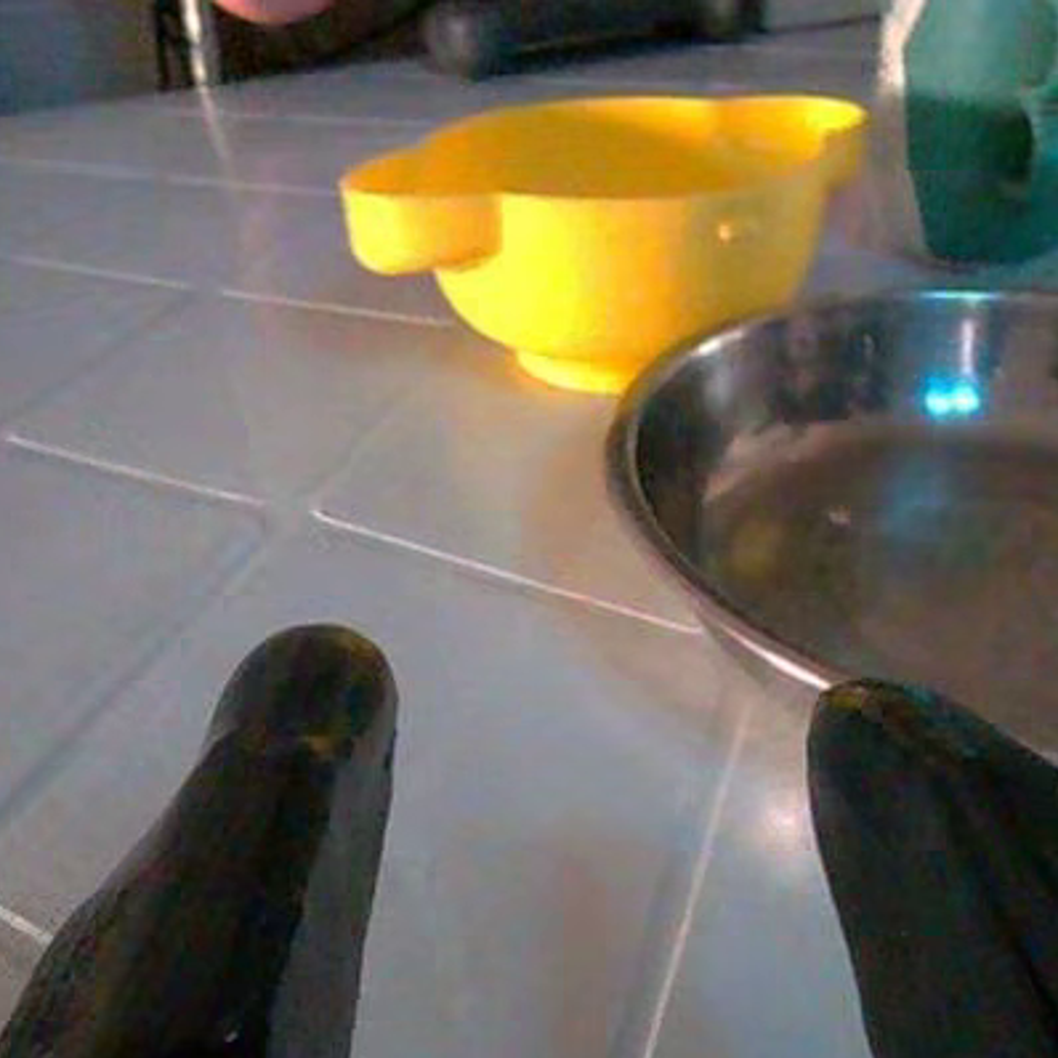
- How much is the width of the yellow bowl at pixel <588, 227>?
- 10.8 centimeters.
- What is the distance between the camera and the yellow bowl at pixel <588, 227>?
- 23.1 centimeters.
